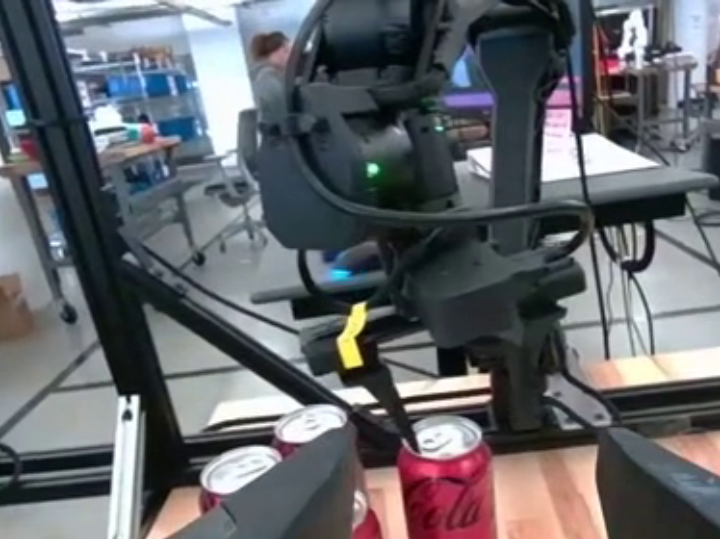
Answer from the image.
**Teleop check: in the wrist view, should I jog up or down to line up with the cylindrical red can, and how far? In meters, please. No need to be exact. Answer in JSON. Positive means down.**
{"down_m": 0.19}

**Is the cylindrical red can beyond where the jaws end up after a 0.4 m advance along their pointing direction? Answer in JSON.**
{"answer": false}

